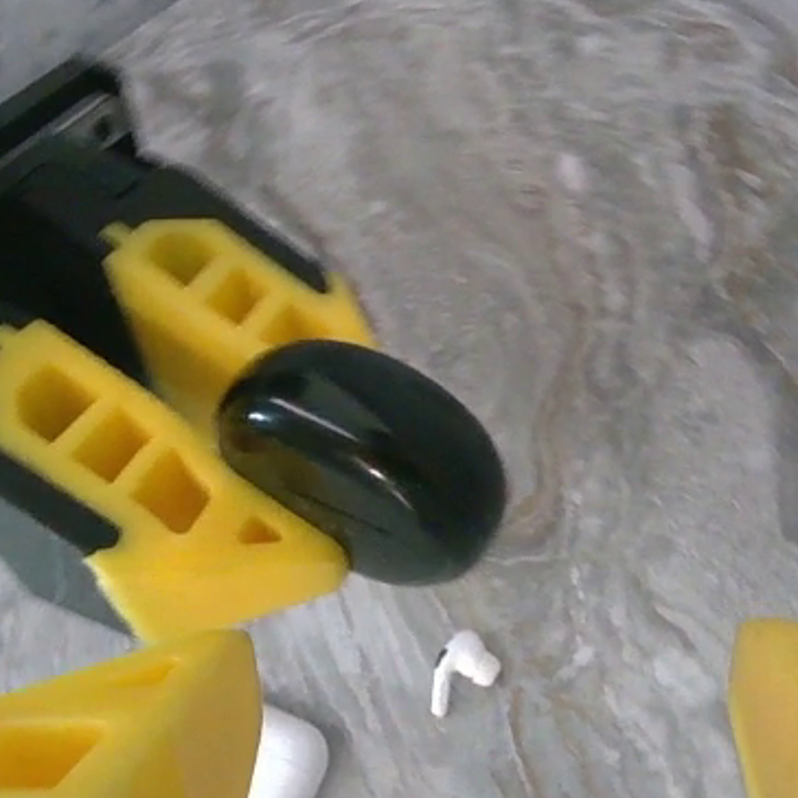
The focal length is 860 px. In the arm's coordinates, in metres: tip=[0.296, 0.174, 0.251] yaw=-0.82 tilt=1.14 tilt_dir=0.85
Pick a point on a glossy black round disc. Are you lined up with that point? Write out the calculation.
Glossy black round disc: at (369, 457)
Spot straight below the gripper: below the image
Offset right in the image ≈ -0.020 m
Offset up in the image ≈ 0.034 m
Image right, in the arm's axes = (cos(yaw), sin(yaw)) = (cos(-0.82), sin(-0.82)) = (0.682, -0.731)
Image up, in the arm's axes = (-sin(yaw), cos(yaw)) = (0.731, 0.682)
Move = offset right · image right + offset up · image up = -0.020 · (0.682, -0.731) + 0.034 · (0.731, 0.682) = (0.011, 0.038) m
New position = tip + move = (0.296, 0.174) + (0.011, 0.038) = (0.307, 0.212) m
Length of the move = √(0.011² + 0.038²) = 0.040 m
Lined up (within 0.02 m)? 0.040 ≥ 0.02, so no
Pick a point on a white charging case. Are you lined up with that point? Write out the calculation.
White charging case: at (281, 781)
Spot straight below the gripper: below the image
Offset right in the image ≈ -0.129 m
Offset up in the image ≈ 0.037 m
Image right, in the arm's axes = (cos(yaw), sin(yaw)) = (cos(-0.82), sin(-0.82)) = (0.682, -0.731)
Image up, in the arm's axes = (-sin(yaw), cos(yaw)) = (0.731, 0.682)
Move = offset right · image right + offset up · image up = -0.129 · (0.682, -0.731) + 0.037 · (0.731, 0.682) = (-0.061, 0.120) m
New position = tip + move = (0.296, 0.174) + (-0.061, 0.120) = (0.235, 0.294) m
Length of the move = √((-0.061)² + 0.120²) = 0.135 m
Lined up (within 0.02 m)? 0.135 ≥ 0.02, so no
